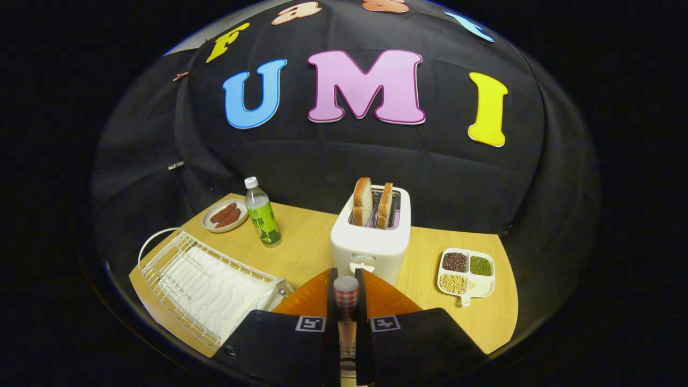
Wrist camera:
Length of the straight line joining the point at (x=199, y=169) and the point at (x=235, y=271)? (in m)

0.818 m.

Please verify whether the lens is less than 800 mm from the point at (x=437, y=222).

Yes.

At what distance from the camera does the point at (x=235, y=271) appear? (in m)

0.337 m.

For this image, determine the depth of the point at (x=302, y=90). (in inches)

17.3 in.

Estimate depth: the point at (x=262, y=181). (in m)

0.680 m.

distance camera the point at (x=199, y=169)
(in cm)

72.9 cm.

